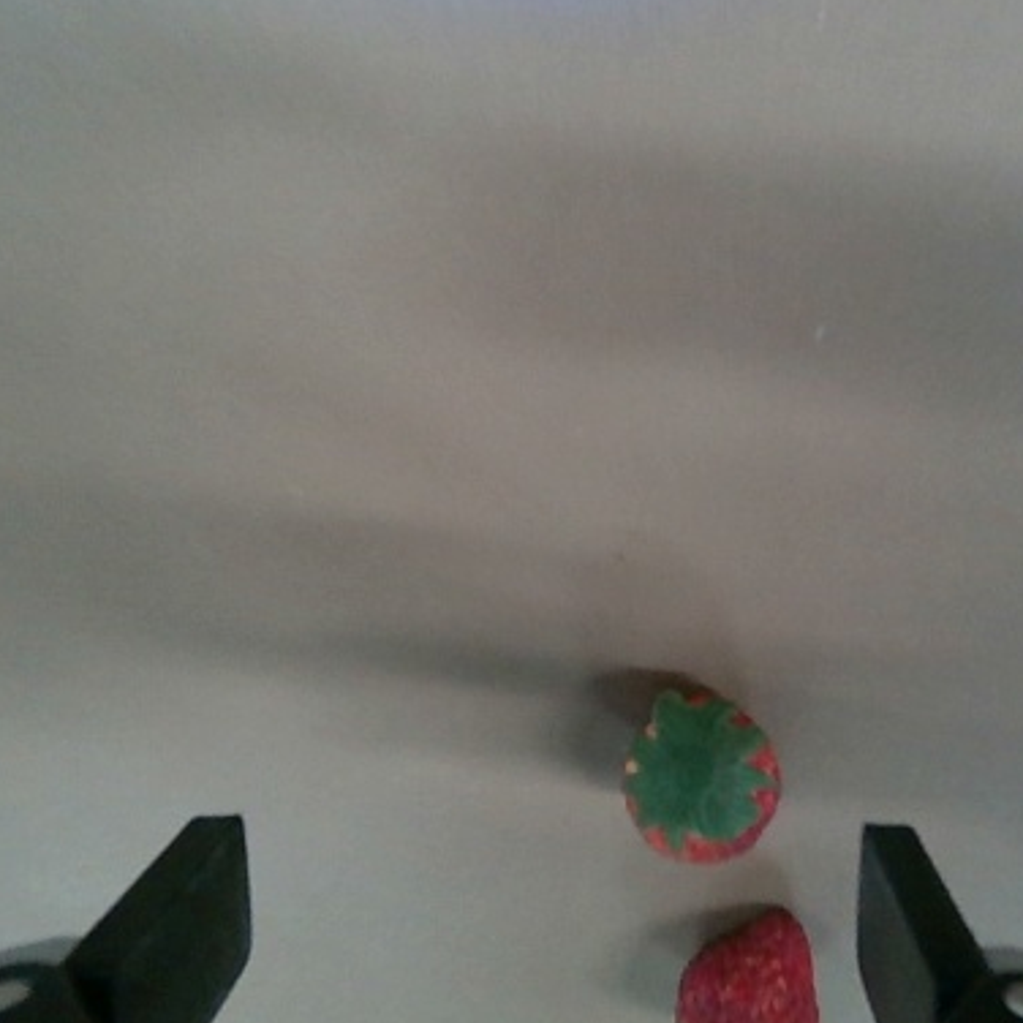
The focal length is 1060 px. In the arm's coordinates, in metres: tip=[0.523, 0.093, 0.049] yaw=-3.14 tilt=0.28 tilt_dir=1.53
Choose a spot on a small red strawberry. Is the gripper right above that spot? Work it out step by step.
Small red strawberry: at (749, 1002)
Going straight down, the gripper lands at: (579, 649)
Error right in the picture ≈ 0.036 m
Error up in the picture ≈ -0.079 m
Picture right, in the arm's axes = (cos(yaw), sin(yaw)) = (cos(-3.14), sin(-3.14)) = (-1.000, -0.002)
Picture up, in the arm's axes = (-sin(yaw), cos(yaw)) = (0.002, -1.000)
Move = error right × picture right + error up × picture up = 0.036 × (-1.000, -0.002) + (-0.079) × (0.002, -1.000) = (-0.036, 0.079) m
Target = tip + move = (0.523, 0.093) + (-0.036, 0.079) = (0.487, 0.172) m
Length of the move = √((-0.036)² + 0.079²) = 0.087 m
Lined up (within 0.02 m)? 0.087 ≥ 0.02, so no
